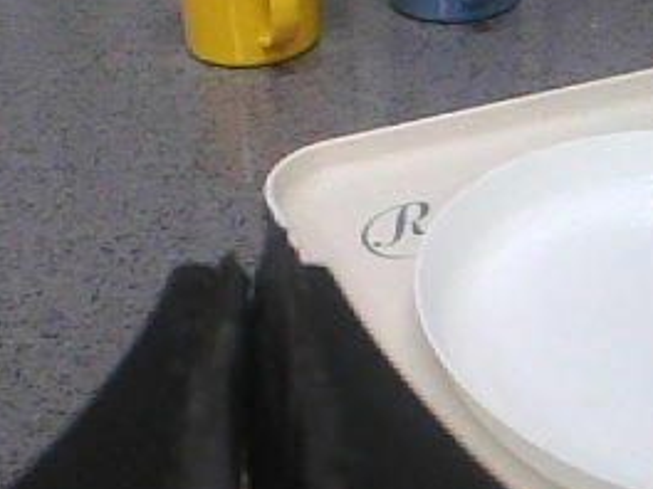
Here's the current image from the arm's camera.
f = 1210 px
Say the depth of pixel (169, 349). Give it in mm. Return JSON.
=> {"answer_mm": 102}
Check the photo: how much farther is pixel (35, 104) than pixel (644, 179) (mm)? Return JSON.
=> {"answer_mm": 106}
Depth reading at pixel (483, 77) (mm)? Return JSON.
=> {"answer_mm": 551}
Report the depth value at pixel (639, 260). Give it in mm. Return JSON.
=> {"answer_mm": 419}
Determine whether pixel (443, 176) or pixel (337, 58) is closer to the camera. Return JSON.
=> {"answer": "pixel (443, 176)"}
